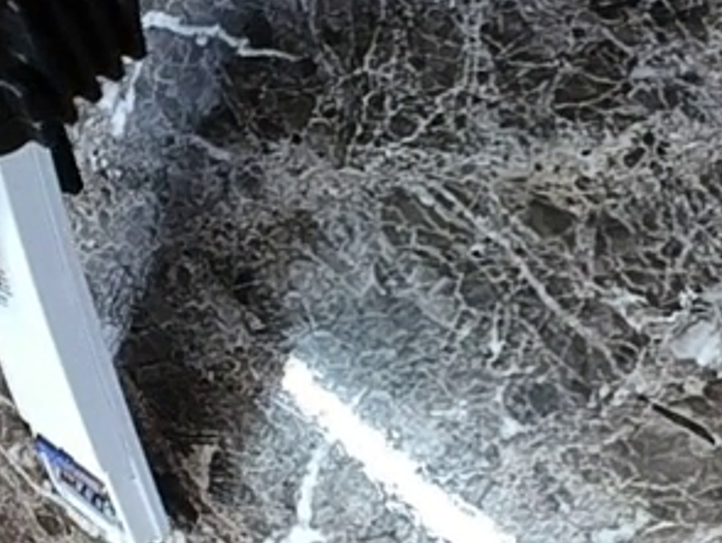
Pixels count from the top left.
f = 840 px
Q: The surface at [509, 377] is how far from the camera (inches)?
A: Around 8.1 inches.
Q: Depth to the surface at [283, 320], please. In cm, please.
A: The depth is 23.8 centimeters.
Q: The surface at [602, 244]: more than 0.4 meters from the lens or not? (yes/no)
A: no
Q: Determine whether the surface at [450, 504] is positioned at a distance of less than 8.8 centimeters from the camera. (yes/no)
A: no
